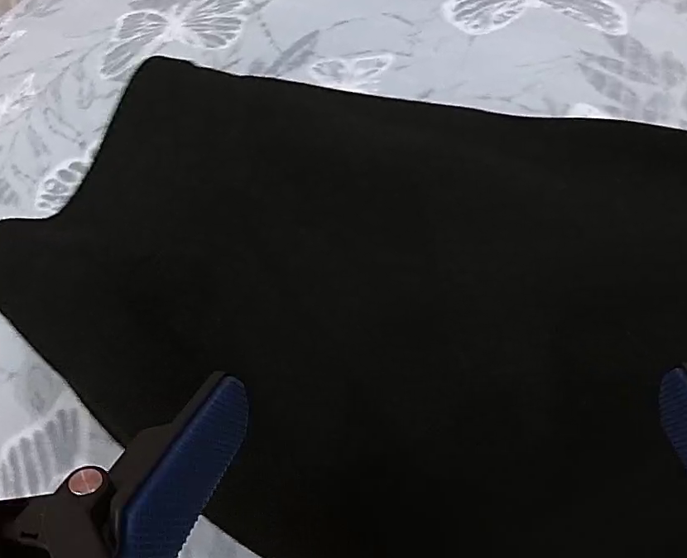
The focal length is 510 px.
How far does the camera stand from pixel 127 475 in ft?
0.264

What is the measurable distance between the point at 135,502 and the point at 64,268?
0.168 meters

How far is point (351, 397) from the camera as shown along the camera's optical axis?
16.8 centimetres

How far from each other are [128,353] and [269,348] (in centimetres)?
5.8

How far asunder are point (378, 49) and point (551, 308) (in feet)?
0.676

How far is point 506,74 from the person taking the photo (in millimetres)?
270

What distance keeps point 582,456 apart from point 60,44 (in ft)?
1.569

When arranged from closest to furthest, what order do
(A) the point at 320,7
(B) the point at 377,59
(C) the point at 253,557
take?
(C) the point at 253,557
(B) the point at 377,59
(A) the point at 320,7

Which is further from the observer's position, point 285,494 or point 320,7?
point 320,7

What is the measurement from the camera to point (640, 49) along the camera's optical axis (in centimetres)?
27.5

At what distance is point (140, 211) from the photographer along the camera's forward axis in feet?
0.735

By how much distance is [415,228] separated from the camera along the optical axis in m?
0.199

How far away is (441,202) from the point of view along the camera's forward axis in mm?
203

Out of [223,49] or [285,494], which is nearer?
[285,494]

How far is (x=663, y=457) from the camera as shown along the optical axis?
137mm

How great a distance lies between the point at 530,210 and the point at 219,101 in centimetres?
16.6

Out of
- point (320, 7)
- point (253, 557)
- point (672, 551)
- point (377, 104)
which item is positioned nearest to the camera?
point (672, 551)

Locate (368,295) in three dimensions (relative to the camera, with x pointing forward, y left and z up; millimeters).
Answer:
(187, -9, -6)

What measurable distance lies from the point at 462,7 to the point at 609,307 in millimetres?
254

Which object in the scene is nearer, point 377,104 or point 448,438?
point 448,438

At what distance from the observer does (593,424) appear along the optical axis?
149mm

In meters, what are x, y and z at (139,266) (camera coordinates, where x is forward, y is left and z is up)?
(0.208, 0.088, 0.003)

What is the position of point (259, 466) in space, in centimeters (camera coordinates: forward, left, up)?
(16.0, 3.0, -6.2)
